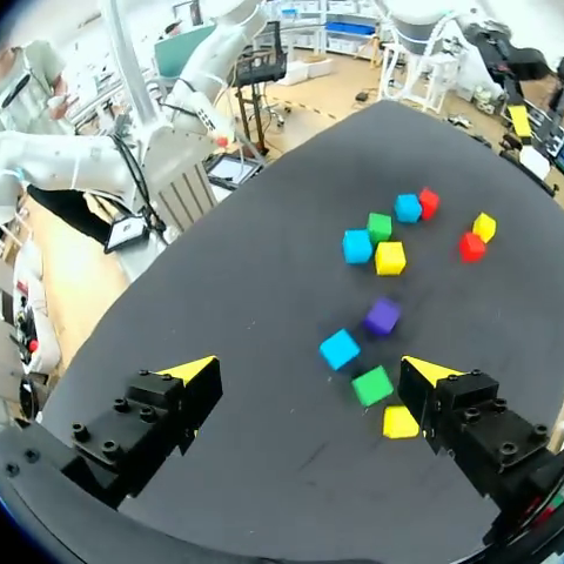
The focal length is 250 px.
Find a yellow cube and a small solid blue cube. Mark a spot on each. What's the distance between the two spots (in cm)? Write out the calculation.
Yellow cube: at (390, 255), depth ≈ 29.8 cm
Small solid blue cube: at (356, 243), depth ≈ 30.4 cm
Offset in the image plane ≈ 4.4 cm
Depth offset = 30.4 - 29.8 = 0.6 cm
Distance = √(offset in the image plane² + depth offset²) = √(4.4² + 0.6²) = 4.4 cm
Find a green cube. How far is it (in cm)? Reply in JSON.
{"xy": [373, 387], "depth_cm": 22.7}
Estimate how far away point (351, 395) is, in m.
0.25
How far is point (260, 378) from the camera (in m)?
0.25
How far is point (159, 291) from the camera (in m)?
0.29
